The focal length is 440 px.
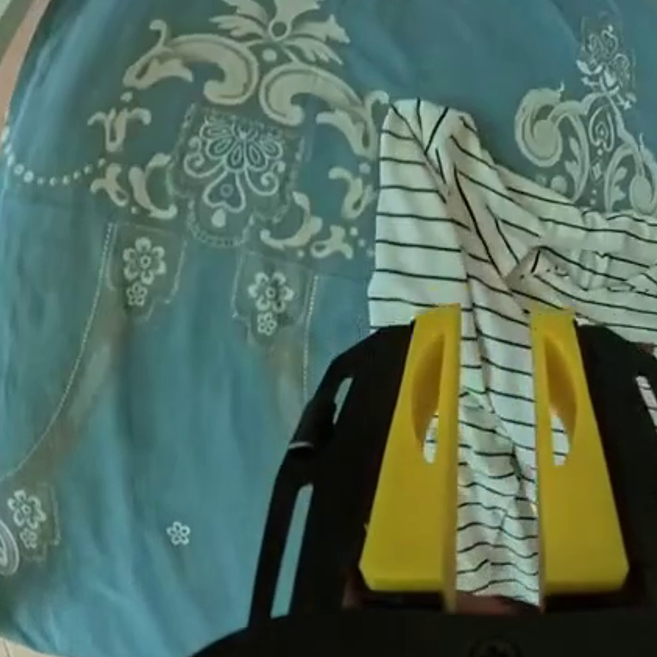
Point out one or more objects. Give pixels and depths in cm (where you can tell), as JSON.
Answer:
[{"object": "blue patterned bed", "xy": [130, 316], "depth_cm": 28.4}, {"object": "white striped shirt", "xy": [473, 253]}]

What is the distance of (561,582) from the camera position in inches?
2.12

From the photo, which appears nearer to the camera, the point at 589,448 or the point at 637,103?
the point at 589,448

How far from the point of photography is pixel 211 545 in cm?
30.0

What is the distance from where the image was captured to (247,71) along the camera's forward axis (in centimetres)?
27.8

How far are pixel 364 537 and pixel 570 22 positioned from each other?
43.6 centimetres

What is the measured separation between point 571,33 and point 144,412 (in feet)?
1.498

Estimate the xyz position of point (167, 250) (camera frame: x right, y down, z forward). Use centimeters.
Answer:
(-10.6, -4.8, 28.4)

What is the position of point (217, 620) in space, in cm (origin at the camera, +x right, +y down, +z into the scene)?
(-10.2, 21.6, 30.2)

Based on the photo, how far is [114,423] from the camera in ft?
0.940

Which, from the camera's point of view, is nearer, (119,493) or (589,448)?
(589,448)

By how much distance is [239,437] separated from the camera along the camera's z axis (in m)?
0.298

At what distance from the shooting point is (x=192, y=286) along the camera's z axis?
28.8 centimetres

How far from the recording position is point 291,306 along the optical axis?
296 mm

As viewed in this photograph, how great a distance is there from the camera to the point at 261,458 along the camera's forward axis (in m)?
0.301

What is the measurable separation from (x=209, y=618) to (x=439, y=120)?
39.7cm

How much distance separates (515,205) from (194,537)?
33.7 cm
